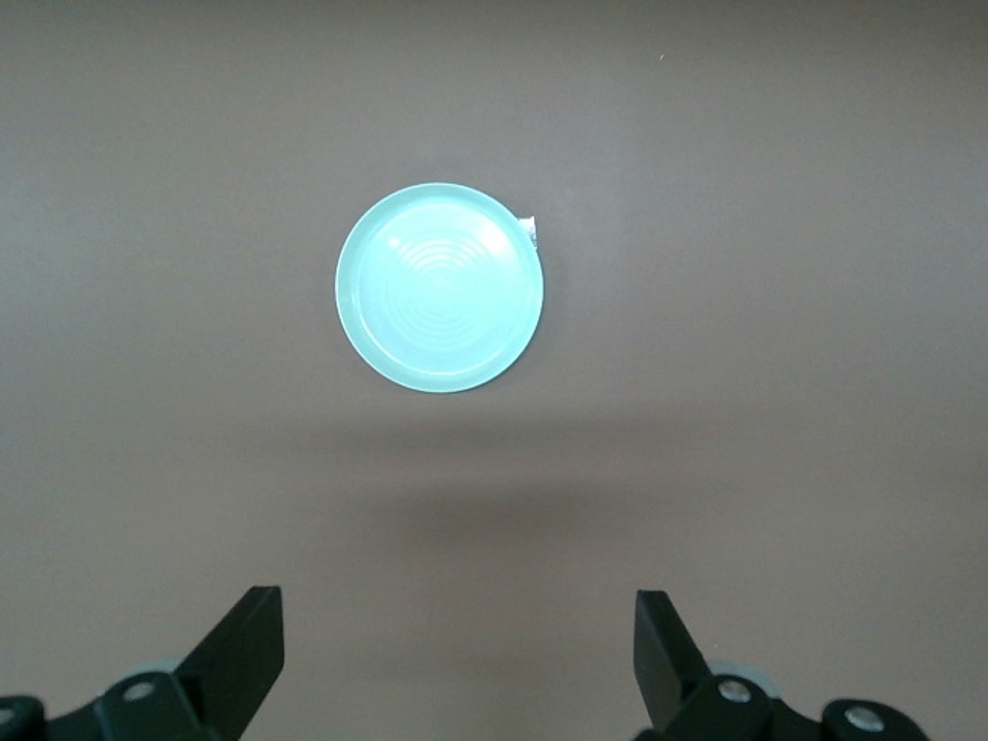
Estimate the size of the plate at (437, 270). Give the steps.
True size ~ 18.6 cm
Edge pixels: (439, 184), (439, 391)
Size in pixels = 391 - 184 = 207 px
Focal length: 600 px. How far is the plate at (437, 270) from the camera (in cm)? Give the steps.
Depth = focal length * true size / size in pixels = 600 * 18.6 / 207 = 53.9 cm
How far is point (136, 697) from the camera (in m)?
0.102
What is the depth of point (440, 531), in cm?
57.3
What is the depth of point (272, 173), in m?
0.538
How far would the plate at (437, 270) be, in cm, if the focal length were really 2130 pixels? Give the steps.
Depth = focal length * true size / size in pixels = 2130 * 18.6 / 207 = 191.4 cm
